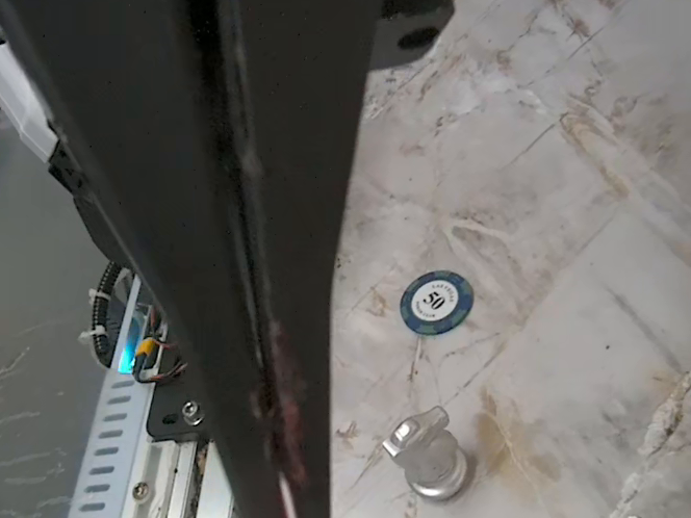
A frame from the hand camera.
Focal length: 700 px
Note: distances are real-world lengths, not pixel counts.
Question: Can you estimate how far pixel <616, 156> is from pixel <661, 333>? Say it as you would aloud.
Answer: eleven centimetres

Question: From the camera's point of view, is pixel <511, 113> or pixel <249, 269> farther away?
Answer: pixel <511, 113>

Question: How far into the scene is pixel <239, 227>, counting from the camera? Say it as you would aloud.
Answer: eight centimetres

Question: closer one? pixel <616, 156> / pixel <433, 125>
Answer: pixel <616, 156>

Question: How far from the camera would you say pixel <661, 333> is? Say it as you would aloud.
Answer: thirty-four centimetres

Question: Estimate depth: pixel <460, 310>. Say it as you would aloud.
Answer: thirty-eight centimetres

